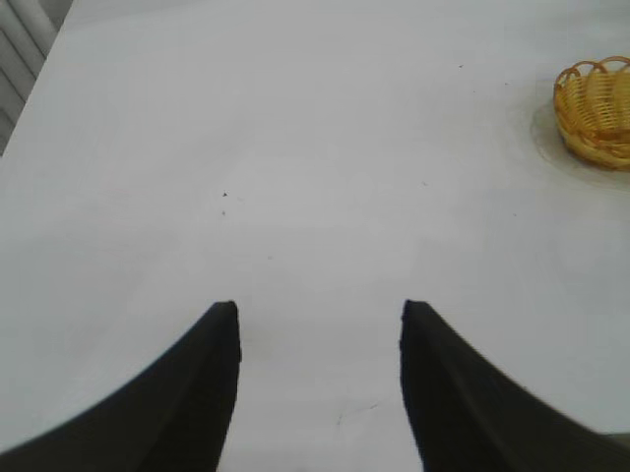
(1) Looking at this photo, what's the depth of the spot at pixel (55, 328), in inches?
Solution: 13.9 inches
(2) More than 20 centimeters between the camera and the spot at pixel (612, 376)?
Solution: Yes
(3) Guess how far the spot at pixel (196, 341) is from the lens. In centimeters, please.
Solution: 9.7 centimeters
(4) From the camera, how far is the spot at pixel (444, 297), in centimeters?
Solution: 37.2 centimeters
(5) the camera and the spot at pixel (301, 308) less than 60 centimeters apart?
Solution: Yes
